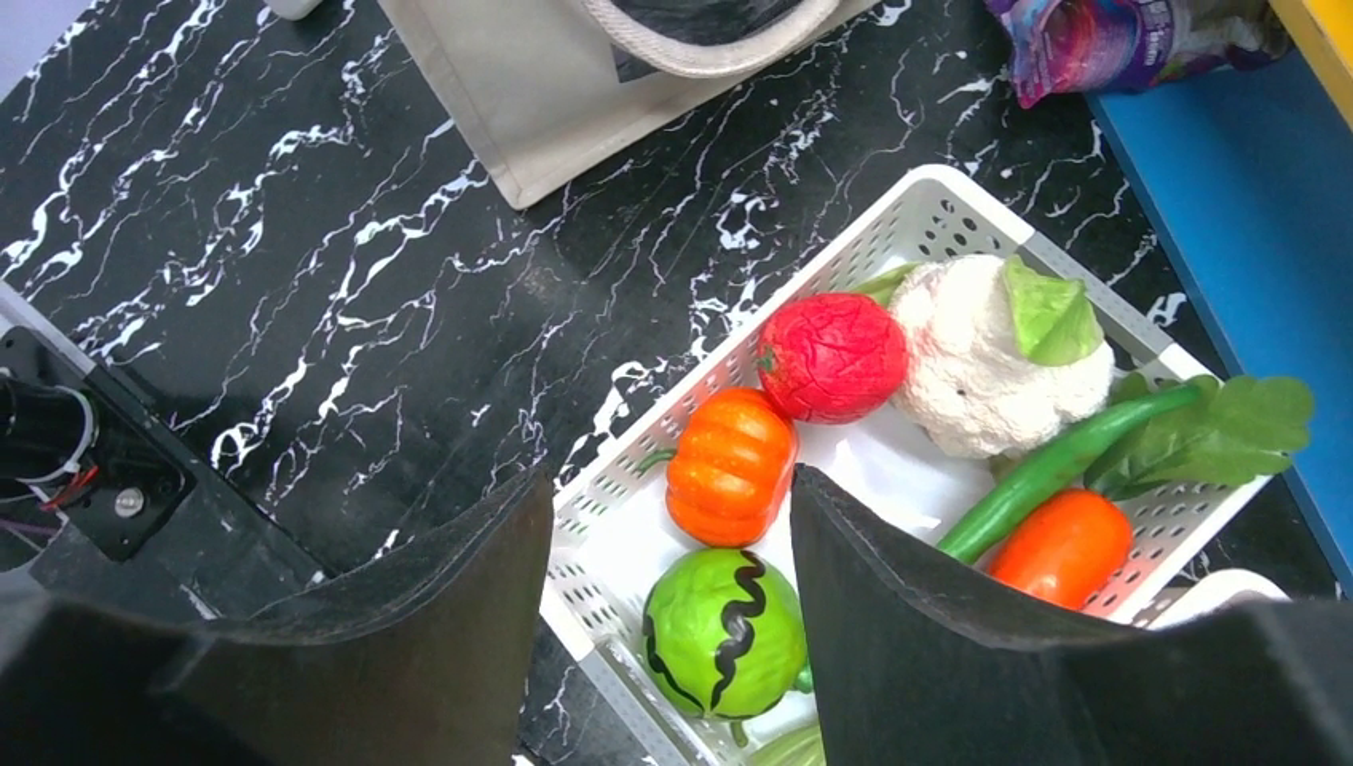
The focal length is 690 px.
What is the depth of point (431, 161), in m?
0.487
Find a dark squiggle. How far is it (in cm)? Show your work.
Position in the image: (739, 610)
Opposite edges: (712, 709), (759, 560)
Span in the image = √((759 - 712)² + (709 - 560)²) = 156 px
True span ≈ 6.9 cm
Depth = focal length × true span / span in the image = 690 × 6.9 / 156 = 30.5 cm
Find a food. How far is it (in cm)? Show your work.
Position in the image: (833, 343)
Opposite edges: (758, 358), (907, 358)
Span in the image = 907 - 758 = 149 px
True span ≈ 6.9 cm
Depth = focal length × true span / span in the image = 690 × 6.9 / 149 = 32.0 cm
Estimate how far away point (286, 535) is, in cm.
43.7
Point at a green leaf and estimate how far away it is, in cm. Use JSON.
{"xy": [1058, 334], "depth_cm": 26.9}
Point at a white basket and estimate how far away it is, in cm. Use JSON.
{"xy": [937, 219], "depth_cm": 37.2}
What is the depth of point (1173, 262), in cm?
39.7
